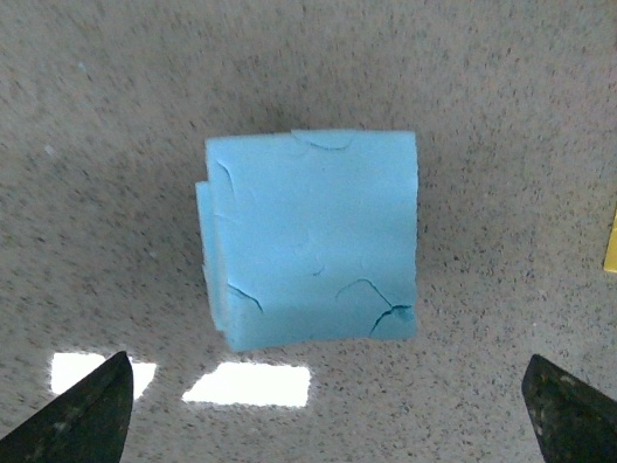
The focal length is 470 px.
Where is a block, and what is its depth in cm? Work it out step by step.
Pixel: (309, 211)
Edge pixels: (303, 131), (319, 339)
Size in pixels = sqrt((319 - 303)^2 + (339 - 131)^2) = 209 px
True size: about 5.9 cm
Distance = focal length * true size / size in pixels = 470 * 5.9 / 209 = 13.3 cm
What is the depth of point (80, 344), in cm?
23.6
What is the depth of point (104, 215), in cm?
23.5
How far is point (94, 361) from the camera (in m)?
0.238
